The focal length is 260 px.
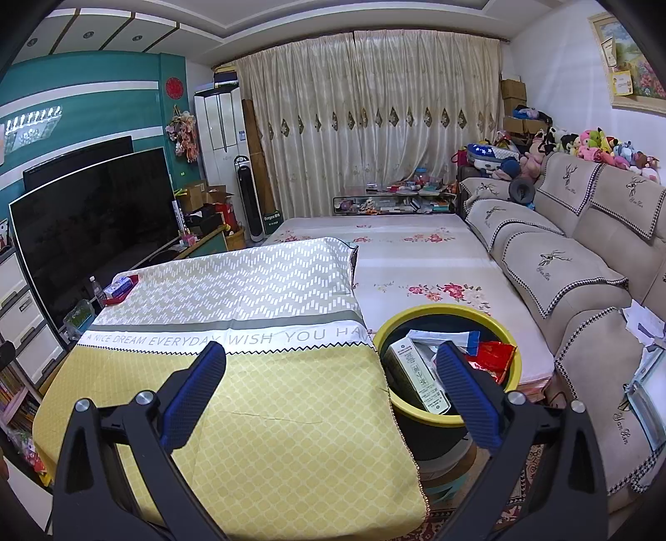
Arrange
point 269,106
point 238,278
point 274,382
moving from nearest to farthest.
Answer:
point 274,382 < point 238,278 < point 269,106

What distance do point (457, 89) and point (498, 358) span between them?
9.490 ft

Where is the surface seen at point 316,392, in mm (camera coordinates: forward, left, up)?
(258, 14, -130)

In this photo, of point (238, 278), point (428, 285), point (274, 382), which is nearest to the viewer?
point (274, 382)

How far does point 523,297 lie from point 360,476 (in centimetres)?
126.9

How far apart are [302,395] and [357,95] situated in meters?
2.901

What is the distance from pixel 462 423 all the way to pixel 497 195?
2.029 meters

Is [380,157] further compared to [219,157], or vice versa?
[380,157]

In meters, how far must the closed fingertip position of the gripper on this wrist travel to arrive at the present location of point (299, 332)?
0.227

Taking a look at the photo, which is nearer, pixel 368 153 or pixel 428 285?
pixel 428 285

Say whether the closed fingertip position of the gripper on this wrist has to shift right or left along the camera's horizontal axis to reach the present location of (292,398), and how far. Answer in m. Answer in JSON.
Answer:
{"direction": "left", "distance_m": 0.042}

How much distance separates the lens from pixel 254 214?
2.517 m

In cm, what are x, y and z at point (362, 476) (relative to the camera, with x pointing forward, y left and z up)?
(16.8, -2.8, -17.6)

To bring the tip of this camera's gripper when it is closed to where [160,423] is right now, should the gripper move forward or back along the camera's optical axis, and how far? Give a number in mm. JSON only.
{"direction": "back", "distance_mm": 73}

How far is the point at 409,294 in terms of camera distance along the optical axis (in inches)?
49.75

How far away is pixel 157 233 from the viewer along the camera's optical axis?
173.0 centimetres

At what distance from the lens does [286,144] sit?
264.8 centimetres

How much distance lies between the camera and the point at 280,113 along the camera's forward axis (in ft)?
8.113

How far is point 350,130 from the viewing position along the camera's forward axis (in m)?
2.527

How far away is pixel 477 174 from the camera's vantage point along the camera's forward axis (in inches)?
74.33

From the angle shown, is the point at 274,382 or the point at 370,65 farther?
the point at 370,65

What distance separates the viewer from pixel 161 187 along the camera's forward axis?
1.711m

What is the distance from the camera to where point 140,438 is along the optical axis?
0.147 feet

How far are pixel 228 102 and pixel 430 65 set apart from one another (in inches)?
85.69

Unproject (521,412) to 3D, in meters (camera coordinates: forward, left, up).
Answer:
(0.054, -0.060, -0.044)

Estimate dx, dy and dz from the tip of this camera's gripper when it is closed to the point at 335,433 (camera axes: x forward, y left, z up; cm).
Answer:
(8.1, -0.4, -11.8)

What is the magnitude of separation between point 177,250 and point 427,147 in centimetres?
265.7
